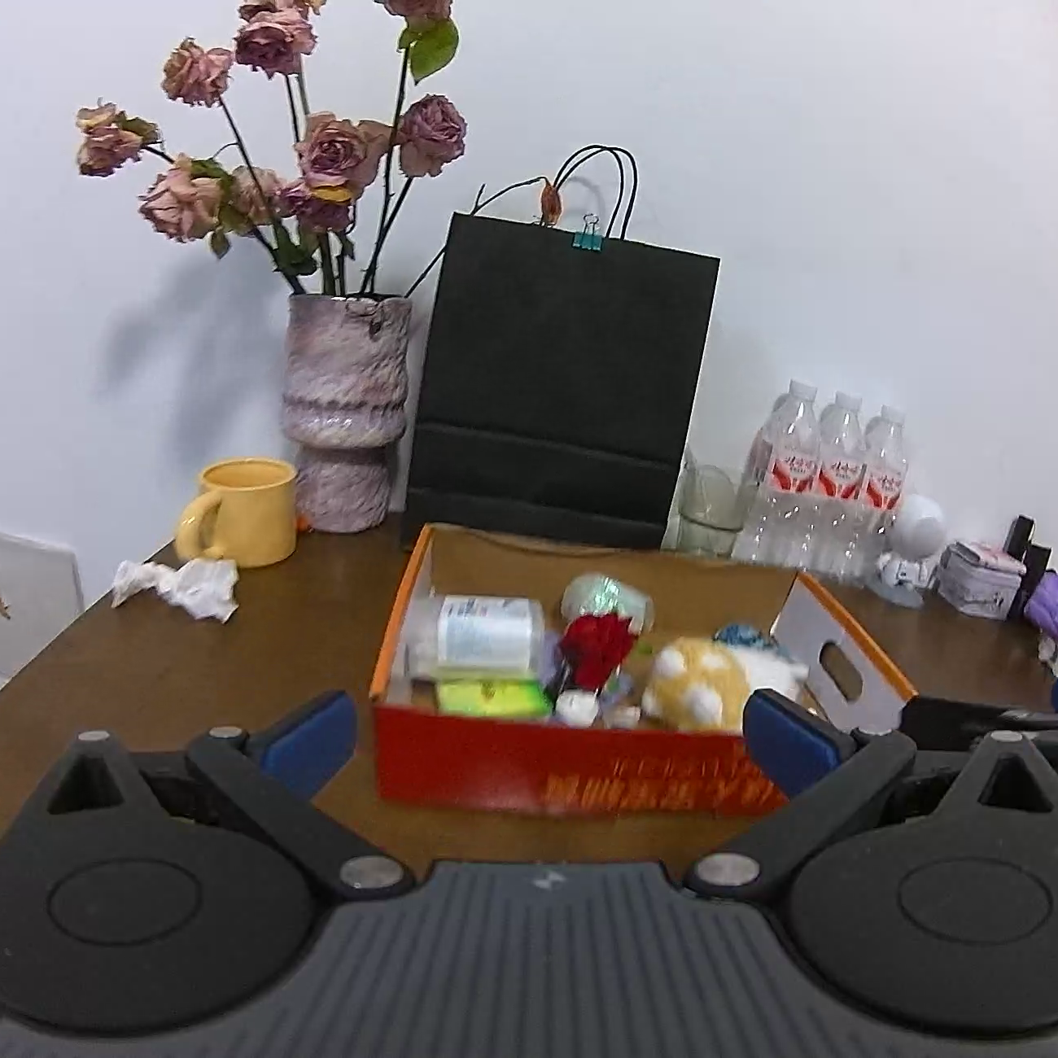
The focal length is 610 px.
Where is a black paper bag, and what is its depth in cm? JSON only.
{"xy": [561, 369], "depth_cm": 54.4}
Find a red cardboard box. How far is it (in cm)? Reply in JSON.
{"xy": [434, 758], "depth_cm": 28.4}
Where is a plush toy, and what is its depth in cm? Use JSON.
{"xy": [701, 681], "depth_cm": 36.0}
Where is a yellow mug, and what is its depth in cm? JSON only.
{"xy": [244, 512], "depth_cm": 48.4}
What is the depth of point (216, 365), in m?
0.646
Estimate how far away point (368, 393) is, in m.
0.548
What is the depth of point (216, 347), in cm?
63.7
